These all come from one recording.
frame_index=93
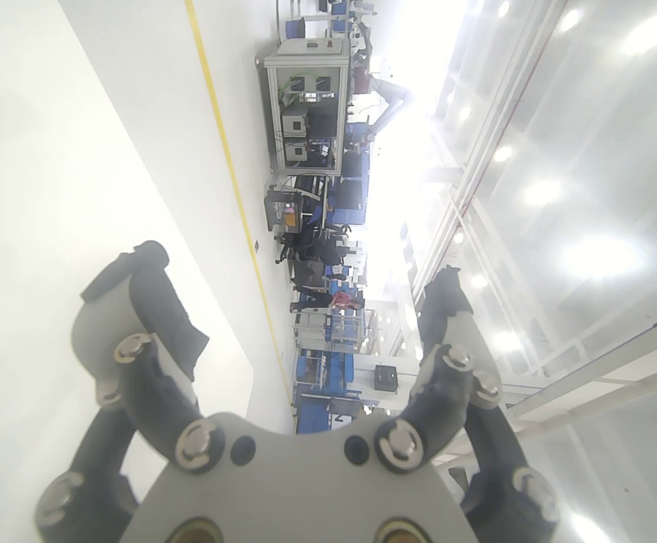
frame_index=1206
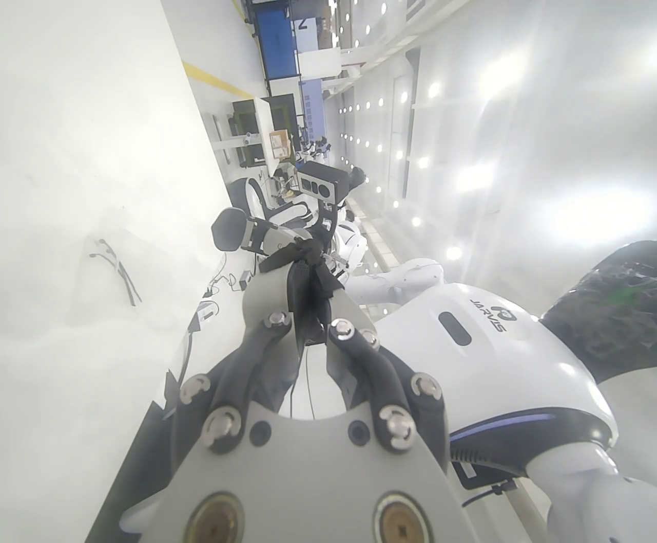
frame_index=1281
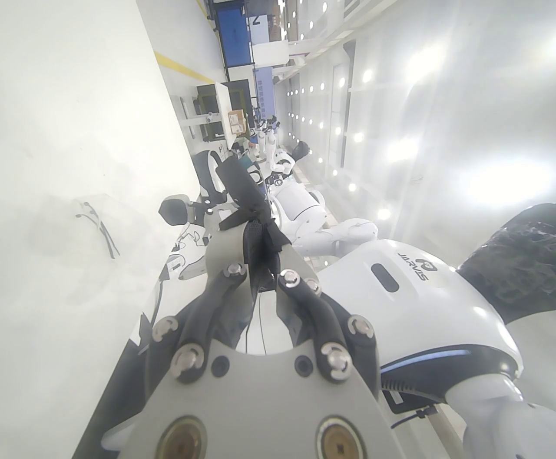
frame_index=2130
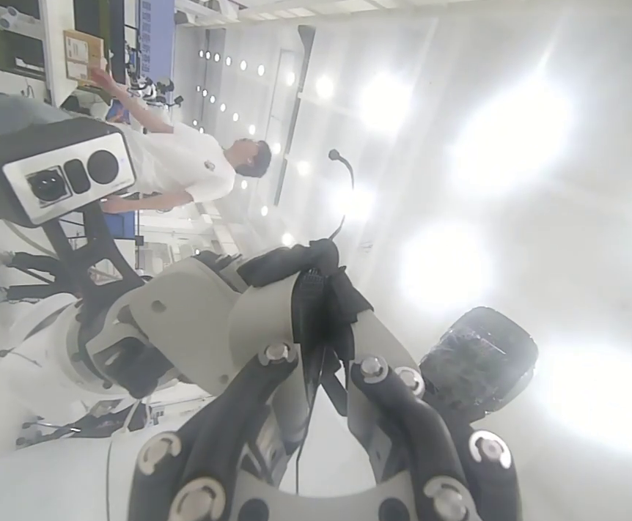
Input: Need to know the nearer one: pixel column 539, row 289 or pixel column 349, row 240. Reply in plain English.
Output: Of pixel column 539, row 289 and pixel column 349, row 240, the one in front from the camera's view is pixel column 539, row 289.
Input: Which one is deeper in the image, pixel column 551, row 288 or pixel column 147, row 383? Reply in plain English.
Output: Between pixel column 551, row 288 and pixel column 147, row 383, the one that lies farther from the camera is pixel column 551, row 288.
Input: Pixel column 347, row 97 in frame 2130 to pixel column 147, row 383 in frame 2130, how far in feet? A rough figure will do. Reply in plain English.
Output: The Euclidean distance from pixel column 347, row 97 in frame 2130 to pixel column 147, row 383 in frame 2130 measures 17 ft.
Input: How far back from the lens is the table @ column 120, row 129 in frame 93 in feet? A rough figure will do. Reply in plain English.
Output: The camera's distance to the table @ column 120, row 129 in frame 93 comes out to 1 ft.
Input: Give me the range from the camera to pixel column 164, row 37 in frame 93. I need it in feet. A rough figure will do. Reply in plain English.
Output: The distance between the lens and pixel column 164, row 37 in frame 93 is 4 ft.
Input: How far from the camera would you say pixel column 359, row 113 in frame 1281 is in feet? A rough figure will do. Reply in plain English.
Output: From where the picture was taken, pixel column 359, row 113 in frame 1281 is about 15 ft away.
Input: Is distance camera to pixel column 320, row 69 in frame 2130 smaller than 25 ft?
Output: Yes.
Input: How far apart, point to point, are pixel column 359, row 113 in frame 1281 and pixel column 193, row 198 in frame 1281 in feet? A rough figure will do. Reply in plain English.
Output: From pixel column 359, row 113 in frame 1281 to pixel column 193, row 198 in frame 1281 it is 17 ft.
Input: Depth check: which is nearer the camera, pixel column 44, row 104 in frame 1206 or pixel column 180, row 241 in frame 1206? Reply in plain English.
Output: Measured from the camera, the closer of pixel column 44, row 104 in frame 1206 and pixel column 180, row 241 in frame 1206 is pixel column 44, row 104 in frame 1206.
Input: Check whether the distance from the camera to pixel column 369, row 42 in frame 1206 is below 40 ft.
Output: Yes.
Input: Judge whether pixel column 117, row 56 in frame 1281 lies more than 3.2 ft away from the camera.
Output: No.
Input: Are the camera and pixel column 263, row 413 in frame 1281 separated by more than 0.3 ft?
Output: No.
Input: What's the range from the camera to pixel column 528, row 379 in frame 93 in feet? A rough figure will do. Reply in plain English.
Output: Looking through the camera, pixel column 528, row 379 in frame 93 is about 15 ft away.
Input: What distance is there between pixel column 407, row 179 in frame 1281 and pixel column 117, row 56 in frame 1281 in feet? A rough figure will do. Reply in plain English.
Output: Pixel column 407, row 179 in frame 1281 and pixel column 117, row 56 in frame 1281 sit about 15 ft from each other.
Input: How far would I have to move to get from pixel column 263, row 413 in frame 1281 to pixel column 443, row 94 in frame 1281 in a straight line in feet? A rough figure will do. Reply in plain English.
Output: The actual distance between pixel column 263, row 413 in frame 1281 and pixel column 443, row 94 in frame 1281 is close to 14 ft.
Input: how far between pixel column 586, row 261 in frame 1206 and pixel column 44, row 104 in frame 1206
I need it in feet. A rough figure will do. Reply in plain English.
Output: From pixel column 586, row 261 in frame 1206 to pixel column 44, row 104 in frame 1206 it is 13 ft.
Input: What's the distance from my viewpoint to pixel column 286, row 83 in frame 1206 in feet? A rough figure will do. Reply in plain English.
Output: The camera's distance to pixel column 286, row 83 in frame 1206 comes out to 17 ft.
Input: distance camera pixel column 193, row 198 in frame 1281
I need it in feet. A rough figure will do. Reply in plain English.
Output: In camera coordinates, pixel column 193, row 198 in frame 1281 has a depth of 2 ft.
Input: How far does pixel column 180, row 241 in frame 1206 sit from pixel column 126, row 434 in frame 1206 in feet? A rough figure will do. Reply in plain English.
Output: Pixel column 126, row 434 in frame 1206 and pixel column 180, row 241 in frame 1206 are 1 ft apart.
